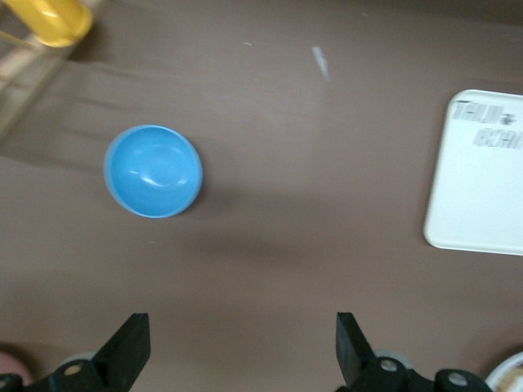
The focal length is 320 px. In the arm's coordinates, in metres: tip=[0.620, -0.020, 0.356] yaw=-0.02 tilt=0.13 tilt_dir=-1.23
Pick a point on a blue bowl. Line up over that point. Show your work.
Blue bowl: pixel (153, 173)
Spot straight below the gripper: (247, 191)
Offset right in the picture ≈ -0.145 m
Offset up in the picture ≈ 0.035 m
Picture right, in the arm's axes = (cos(yaw), sin(yaw)) = (cos(-0.02), sin(-0.02)) = (1.000, -0.020)
Picture up, in the arm's axes = (-sin(yaw), cos(yaw)) = (0.020, 1.000)
Move = offset right × picture right + offset up × picture up = -0.145 × (1.000, -0.020) + 0.035 × (0.020, 1.000) = (-0.144, 0.038) m
Goal = tip + move = (0.620, -0.020) + (-0.144, 0.038) = (0.476, 0.018) m
Length of the move = √((-0.144)² + 0.038²) = 0.149 m
Already lined up (within 0.02 m)? 0.149 ≥ 0.02, so no
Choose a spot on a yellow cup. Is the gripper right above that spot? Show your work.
Yellow cup: pixel (59, 22)
Spot straight below the gripper: (247, 191)
Offset right in the picture ≈ -0.217 m
Offset up in the picture ≈ 0.229 m
Picture right, in the arm's axes = (cos(yaw), sin(yaw)) = (cos(-0.02), sin(-0.02)) = (1.000, -0.020)
Picture up, in the arm's axes = (-sin(yaw), cos(yaw)) = (0.020, 1.000)
Move = offset right × picture right + offset up × picture up = -0.217 × (1.000, -0.020) + 0.229 × (0.020, 1.000) = (-0.212, 0.233) m
Goal = tip + move = (0.620, -0.020) + (-0.212, 0.233) = (0.408, 0.213) m
Length of the move = √((-0.212)² + 0.233²) = 0.315 m
Lined up (within 0.02 m)? 0.315 ≥ 0.02, so no
